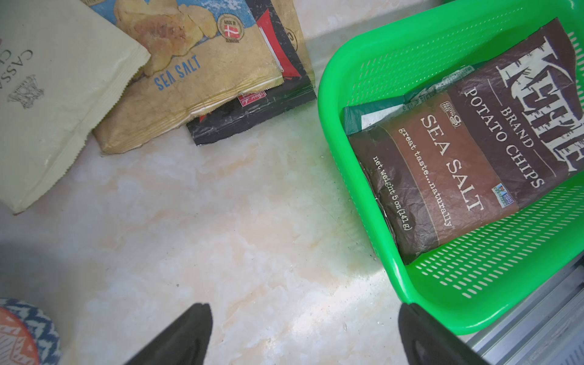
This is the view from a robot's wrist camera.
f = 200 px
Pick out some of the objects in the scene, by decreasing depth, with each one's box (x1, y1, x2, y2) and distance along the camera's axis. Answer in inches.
1. black snack bag: [187, 0, 316, 145]; 9.3 in
2. black snack bag: [349, 19, 584, 264]; 9.3 in
3. tan sea salt chip bag: [83, 0, 283, 154]; 8.7 in
4. green plastic basket: [318, 0, 584, 335]; 8.1 in

